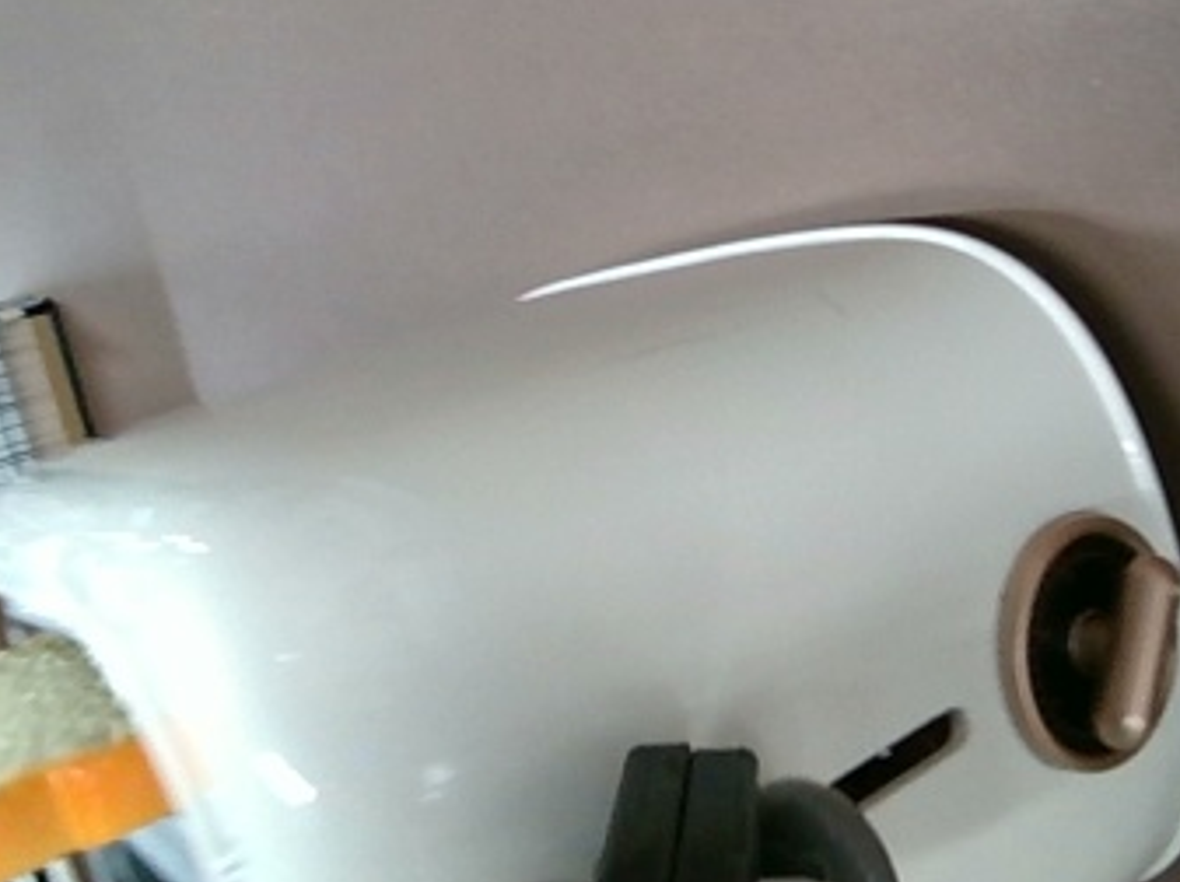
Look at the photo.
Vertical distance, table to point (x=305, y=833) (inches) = 6.1
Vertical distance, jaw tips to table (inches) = 4.6
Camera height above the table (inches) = 7.5
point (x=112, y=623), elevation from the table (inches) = 6.3
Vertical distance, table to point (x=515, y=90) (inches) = 0.0
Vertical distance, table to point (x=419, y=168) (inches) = 0.0
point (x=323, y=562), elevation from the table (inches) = 5.6
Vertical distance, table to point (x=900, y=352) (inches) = 1.9
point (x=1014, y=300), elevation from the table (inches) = 0.9
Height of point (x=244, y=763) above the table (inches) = 6.2
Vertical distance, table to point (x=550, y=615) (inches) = 4.8
